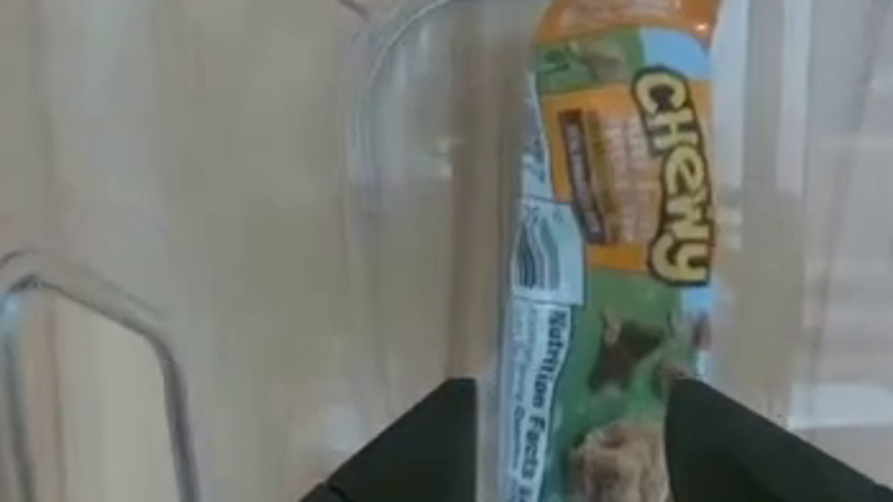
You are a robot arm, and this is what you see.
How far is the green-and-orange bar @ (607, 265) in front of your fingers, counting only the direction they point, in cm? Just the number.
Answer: 4.2
